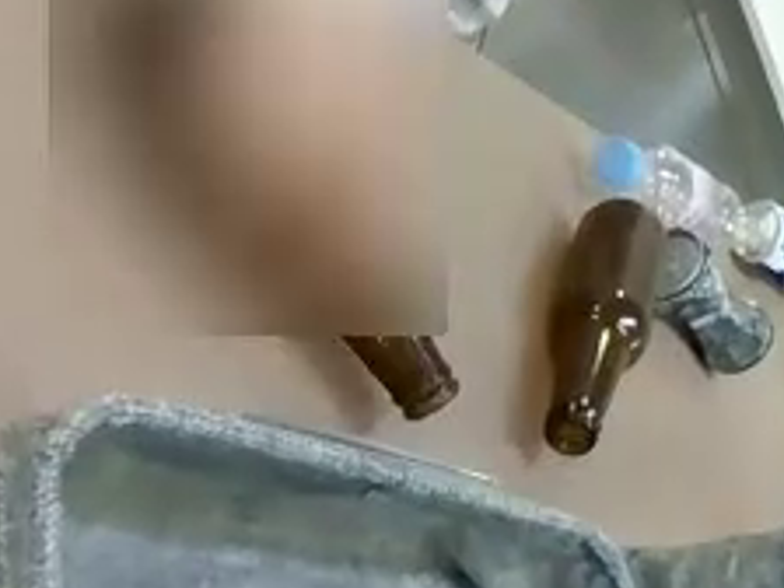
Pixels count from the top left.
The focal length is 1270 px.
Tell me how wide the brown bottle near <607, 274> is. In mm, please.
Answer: 51 mm or so.
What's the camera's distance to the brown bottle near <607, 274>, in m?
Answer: 0.663 m, roughly.
